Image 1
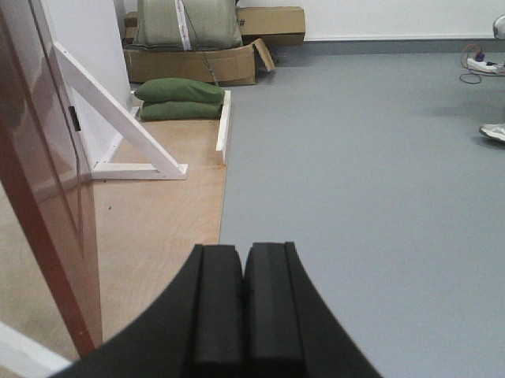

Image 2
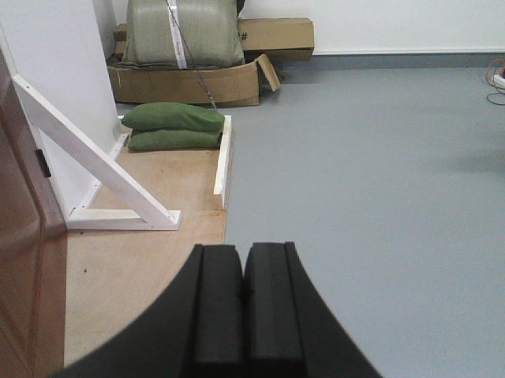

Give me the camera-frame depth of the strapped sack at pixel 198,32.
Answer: 6.8 ft
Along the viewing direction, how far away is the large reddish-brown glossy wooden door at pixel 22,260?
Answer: 2.9 ft
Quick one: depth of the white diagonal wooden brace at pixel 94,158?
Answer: 4.1 ft
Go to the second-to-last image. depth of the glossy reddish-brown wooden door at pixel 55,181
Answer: 2.8 ft
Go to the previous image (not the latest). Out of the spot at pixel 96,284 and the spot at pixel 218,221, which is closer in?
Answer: the spot at pixel 96,284
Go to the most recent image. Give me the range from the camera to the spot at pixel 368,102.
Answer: 7.6 ft
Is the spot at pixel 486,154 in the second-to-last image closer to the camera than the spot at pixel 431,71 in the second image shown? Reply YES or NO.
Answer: YES
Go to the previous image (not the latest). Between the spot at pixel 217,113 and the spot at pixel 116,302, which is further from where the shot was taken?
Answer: the spot at pixel 217,113
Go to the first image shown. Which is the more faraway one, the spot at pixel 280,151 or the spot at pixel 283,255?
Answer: the spot at pixel 280,151
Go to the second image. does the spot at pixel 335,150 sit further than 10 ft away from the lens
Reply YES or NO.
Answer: NO
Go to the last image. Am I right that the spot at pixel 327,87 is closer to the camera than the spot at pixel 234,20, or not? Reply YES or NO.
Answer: NO
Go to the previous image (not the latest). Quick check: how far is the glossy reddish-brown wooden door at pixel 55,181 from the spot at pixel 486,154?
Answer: 5.9 ft
